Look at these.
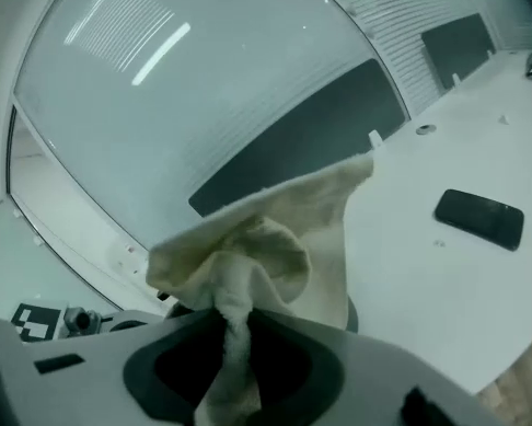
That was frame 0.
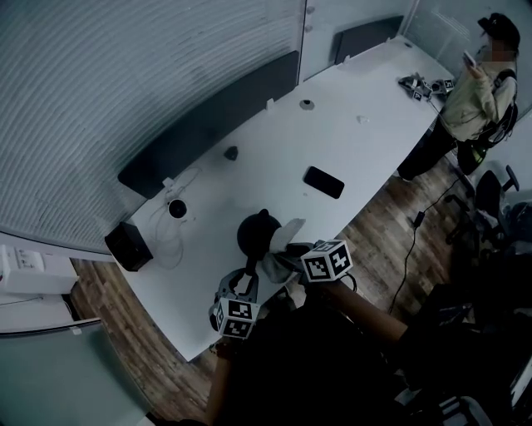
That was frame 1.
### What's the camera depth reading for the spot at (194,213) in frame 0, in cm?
About 61.4cm

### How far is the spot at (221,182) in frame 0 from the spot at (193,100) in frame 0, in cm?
About 28.9cm

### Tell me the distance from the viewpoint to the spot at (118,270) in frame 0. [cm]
About 110.6cm

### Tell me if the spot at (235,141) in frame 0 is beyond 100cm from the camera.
Nope

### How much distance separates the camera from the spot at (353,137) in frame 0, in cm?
About 51.2cm

